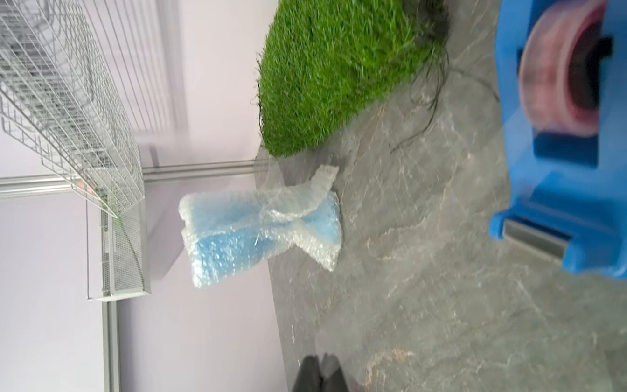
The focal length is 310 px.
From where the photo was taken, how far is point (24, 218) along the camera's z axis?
761mm

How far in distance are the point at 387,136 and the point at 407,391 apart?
21.9 cm

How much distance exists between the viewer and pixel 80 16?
0.37 metres

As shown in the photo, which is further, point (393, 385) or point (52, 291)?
point (52, 291)

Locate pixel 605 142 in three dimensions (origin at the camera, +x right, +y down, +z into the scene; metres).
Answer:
(0.096, -0.016, 0.102)

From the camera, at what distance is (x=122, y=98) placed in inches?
22.69

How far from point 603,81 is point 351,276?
1.003ft

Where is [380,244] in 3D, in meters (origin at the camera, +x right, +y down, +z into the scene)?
(0.066, 0.044, 0.305)

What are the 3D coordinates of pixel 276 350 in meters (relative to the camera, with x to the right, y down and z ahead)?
(-0.095, 0.378, 0.821)

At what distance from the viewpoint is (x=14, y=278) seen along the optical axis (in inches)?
28.44

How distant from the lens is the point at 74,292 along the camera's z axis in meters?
0.74

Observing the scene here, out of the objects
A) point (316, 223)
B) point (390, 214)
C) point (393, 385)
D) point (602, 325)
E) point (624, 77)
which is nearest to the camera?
point (624, 77)

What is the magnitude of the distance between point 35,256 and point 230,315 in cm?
47.2

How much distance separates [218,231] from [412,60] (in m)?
0.23

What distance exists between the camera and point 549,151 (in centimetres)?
12.4

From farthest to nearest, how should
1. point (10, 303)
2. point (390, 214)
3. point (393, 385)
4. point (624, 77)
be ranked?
point (10, 303)
point (393, 385)
point (390, 214)
point (624, 77)

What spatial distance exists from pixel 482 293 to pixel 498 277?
17 millimetres

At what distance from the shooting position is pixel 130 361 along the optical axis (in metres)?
0.74

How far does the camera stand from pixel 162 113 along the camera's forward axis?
0.64 metres

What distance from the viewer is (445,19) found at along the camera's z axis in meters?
0.20

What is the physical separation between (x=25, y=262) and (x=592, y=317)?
998 mm

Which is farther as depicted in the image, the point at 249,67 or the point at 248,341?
the point at 248,341

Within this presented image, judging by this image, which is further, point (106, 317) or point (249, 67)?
point (106, 317)
